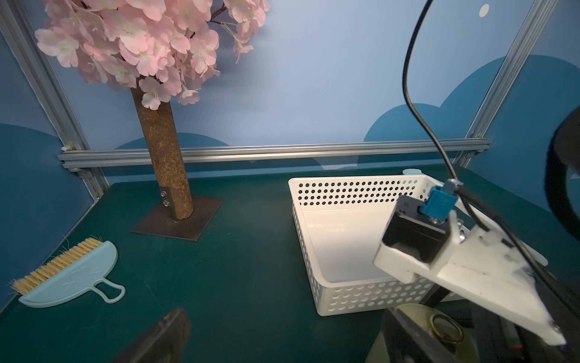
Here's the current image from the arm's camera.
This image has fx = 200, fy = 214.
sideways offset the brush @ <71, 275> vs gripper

13.1 inches to the left

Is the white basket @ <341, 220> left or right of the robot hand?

Right

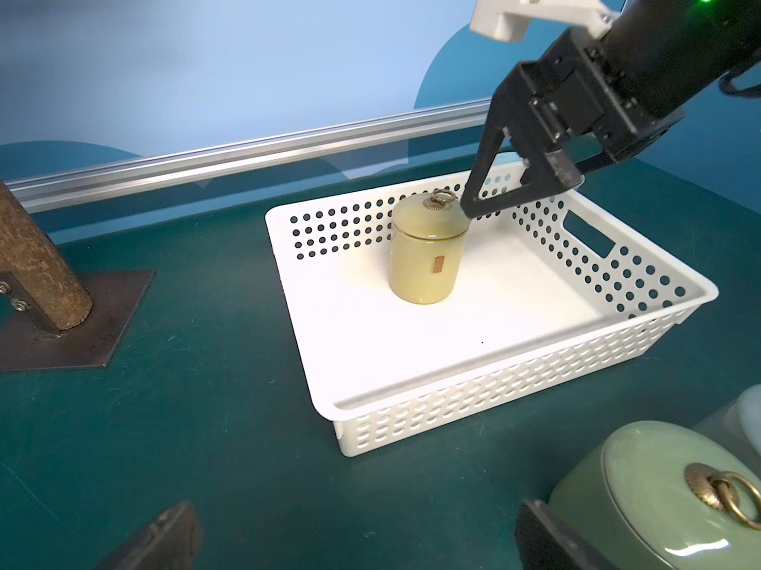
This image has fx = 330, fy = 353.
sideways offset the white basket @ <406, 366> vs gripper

1.8 inches to the right

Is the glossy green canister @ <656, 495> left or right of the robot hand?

Right

